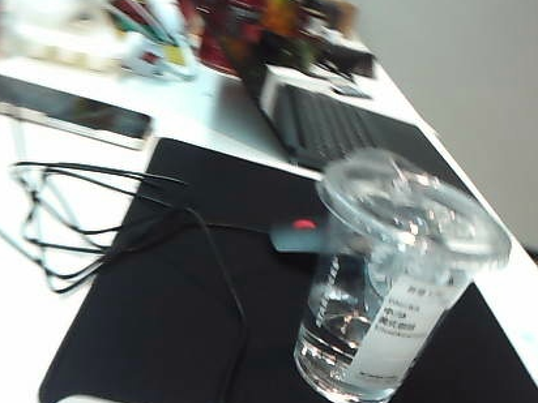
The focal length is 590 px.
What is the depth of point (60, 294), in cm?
31.9
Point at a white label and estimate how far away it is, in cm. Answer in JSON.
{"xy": [414, 305], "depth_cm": 26.8}
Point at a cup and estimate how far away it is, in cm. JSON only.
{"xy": [408, 238], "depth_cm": 25.3}
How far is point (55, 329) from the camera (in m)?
0.294
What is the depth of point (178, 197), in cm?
45.7
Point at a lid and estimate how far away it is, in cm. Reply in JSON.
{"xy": [379, 194], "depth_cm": 27.6}
